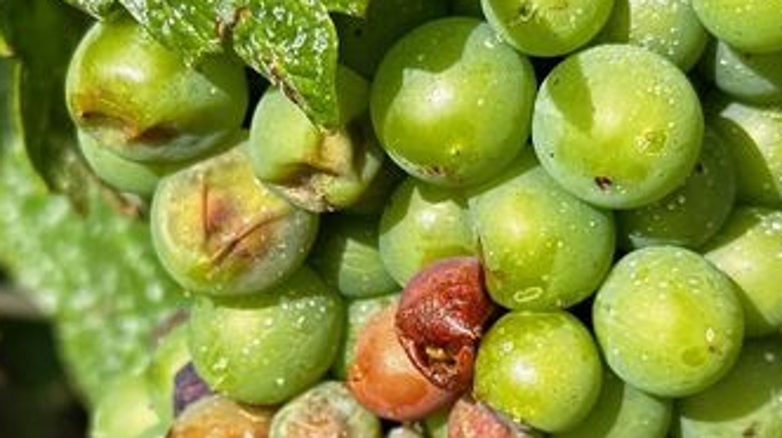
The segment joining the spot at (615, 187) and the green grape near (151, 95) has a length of thirty-five millimetres.
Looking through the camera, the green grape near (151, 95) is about two hundred millimetres away.
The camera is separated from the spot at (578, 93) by one hundred ninety-five millimetres.
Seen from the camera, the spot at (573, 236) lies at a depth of one hundred ninety-nine millimetres.
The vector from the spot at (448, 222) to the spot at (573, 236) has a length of ten millimetres.
